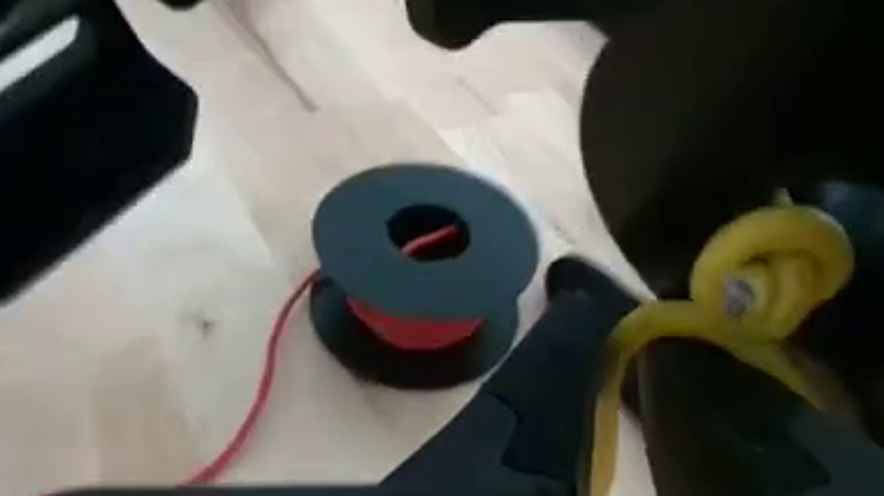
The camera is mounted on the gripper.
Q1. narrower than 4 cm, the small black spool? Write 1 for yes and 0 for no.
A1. 0

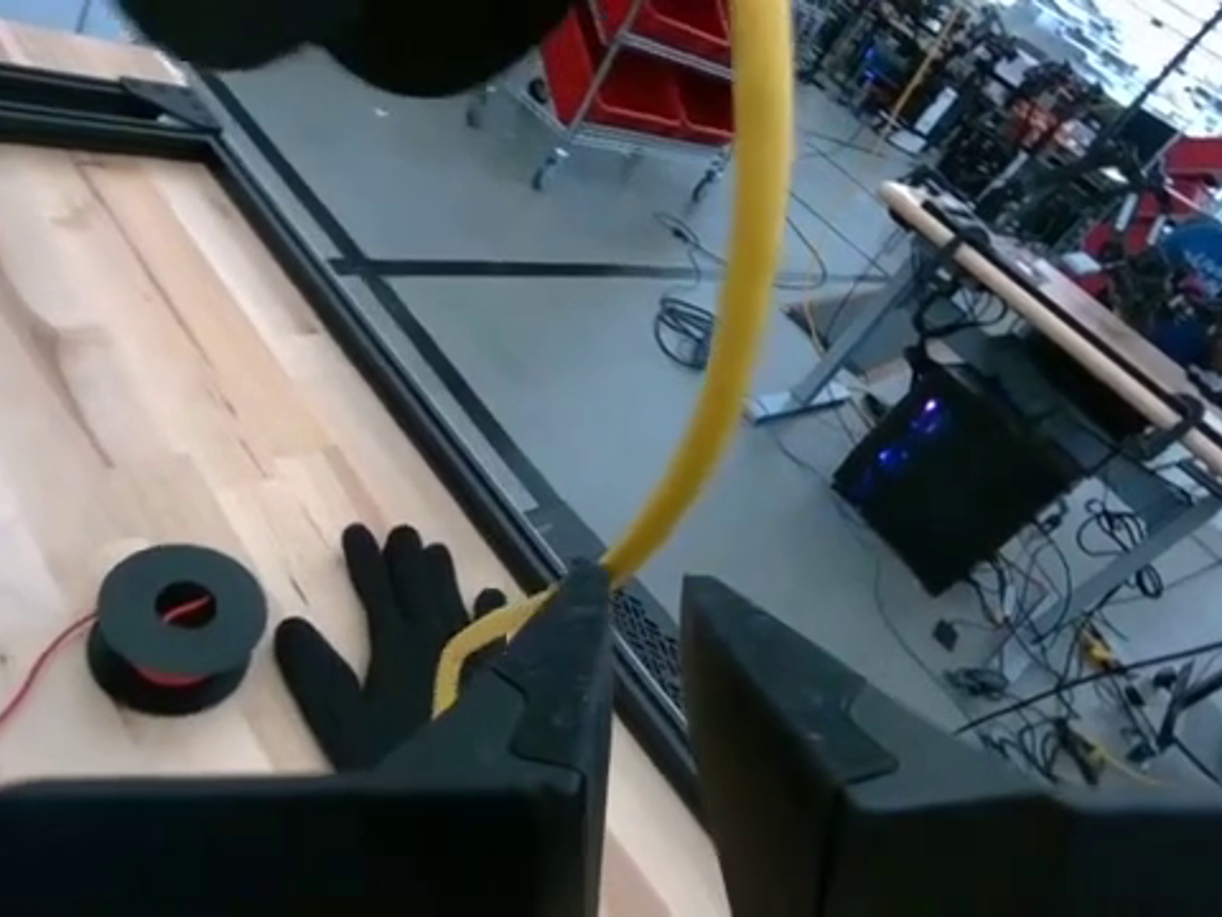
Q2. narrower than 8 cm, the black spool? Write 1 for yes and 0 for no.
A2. 1

